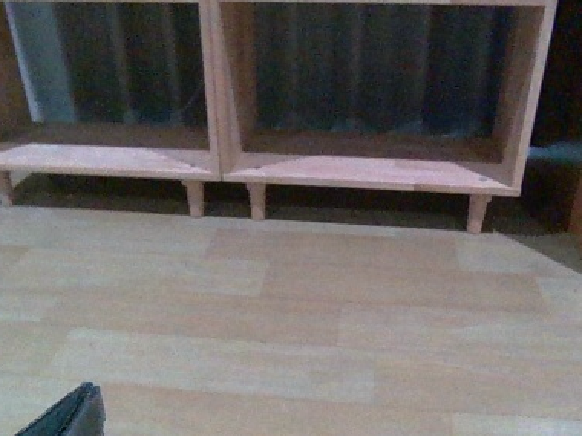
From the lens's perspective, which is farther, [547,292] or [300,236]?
[300,236]

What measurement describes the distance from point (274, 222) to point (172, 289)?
0.287 metres

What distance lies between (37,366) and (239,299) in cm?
32.5

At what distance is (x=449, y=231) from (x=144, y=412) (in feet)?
2.231

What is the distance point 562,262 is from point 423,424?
0.486 meters

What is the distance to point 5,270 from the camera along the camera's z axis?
1087mm

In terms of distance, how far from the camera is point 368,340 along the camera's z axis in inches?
36.17

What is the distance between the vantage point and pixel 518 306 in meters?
0.979

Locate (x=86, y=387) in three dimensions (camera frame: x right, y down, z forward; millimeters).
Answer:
(-34, 29, 100)

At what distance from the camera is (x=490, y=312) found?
0.967 meters

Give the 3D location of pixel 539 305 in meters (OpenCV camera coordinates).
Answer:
(0.407, 0.143, 0.981)

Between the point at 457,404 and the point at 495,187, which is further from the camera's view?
the point at 495,187

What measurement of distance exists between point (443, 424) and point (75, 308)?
0.605 m

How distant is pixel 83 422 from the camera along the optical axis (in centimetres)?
8.9

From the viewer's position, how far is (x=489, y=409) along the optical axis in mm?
791

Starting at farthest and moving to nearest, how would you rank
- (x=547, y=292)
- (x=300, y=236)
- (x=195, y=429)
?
1. (x=300, y=236)
2. (x=547, y=292)
3. (x=195, y=429)

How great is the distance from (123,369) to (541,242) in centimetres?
78.7

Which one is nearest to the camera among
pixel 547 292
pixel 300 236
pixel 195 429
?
pixel 195 429

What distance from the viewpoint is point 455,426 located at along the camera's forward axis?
2.514 ft

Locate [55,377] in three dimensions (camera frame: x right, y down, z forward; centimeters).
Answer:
(-33.4, 22.7, 85.2)

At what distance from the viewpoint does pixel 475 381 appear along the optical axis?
83.8 centimetres

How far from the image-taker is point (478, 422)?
77.2 centimetres

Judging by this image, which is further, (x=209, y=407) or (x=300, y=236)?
(x=300, y=236)
